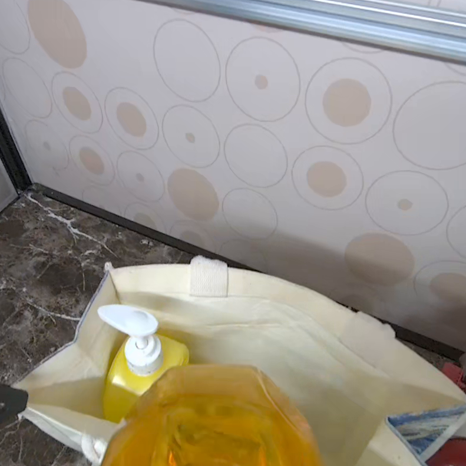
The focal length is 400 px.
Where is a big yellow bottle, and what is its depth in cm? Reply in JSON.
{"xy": [149, 353], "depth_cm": 36.5}
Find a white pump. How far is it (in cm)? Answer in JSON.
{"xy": [129, 319], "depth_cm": 34.1}
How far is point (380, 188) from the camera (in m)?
0.548
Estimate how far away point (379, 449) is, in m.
0.307
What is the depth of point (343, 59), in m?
0.455
